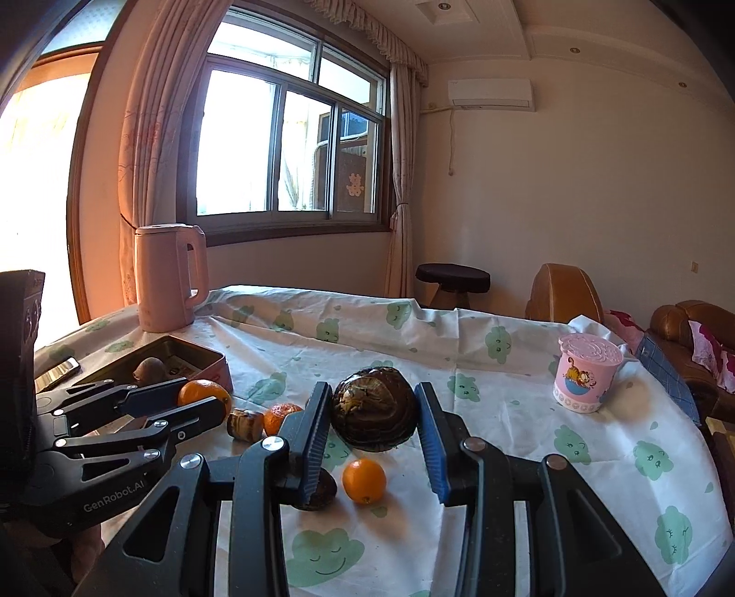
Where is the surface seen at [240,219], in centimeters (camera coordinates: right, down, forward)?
(-70.2, -52.6, 134.9)

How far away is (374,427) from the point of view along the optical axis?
10.0 cm

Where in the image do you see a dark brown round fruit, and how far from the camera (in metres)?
(373, 413), 0.100 metres

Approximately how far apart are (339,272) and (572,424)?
188.1 cm

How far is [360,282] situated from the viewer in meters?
2.26

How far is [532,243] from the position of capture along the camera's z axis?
2070 millimetres

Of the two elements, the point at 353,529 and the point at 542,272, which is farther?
the point at 542,272

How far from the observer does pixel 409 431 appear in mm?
104

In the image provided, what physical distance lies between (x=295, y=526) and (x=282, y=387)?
0.20 meters

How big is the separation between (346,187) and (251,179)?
861 millimetres

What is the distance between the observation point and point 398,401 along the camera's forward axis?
0.10 meters

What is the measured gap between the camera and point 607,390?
0.28 metres

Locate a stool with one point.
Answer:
(453, 278)

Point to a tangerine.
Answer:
(281, 416)

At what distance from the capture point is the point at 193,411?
5.13 inches

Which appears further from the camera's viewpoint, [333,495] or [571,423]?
[571,423]

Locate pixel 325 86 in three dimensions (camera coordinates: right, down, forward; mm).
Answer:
(-345, -1736, 1580)

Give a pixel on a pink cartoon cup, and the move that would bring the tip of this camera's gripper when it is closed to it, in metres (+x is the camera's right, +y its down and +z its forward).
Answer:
(586,379), offset (0.276, 0.045, 0.148)

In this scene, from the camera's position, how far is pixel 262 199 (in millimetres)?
1474

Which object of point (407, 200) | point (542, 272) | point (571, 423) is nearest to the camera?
point (571, 423)

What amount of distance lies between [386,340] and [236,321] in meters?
0.30
